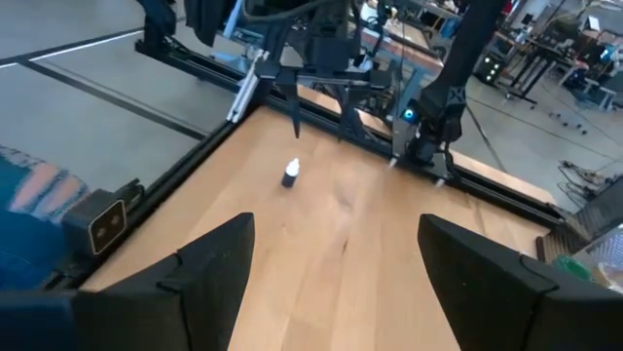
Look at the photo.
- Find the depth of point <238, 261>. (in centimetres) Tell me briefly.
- Measured from the camera, point <238, 261> is 8.8 cm away.
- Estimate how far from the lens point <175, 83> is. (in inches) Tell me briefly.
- From where the picture was taken, point <175, 83> is about 90.4 in away.
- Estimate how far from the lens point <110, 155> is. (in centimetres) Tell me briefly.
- From the viewpoint of this photo, point <110, 155> is 154.3 cm away.
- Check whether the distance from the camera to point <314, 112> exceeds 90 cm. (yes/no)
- no
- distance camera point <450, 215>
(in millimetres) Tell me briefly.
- The camera is separated from point <450, 215> by 576 mm.
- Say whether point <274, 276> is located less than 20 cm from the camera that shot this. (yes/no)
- no
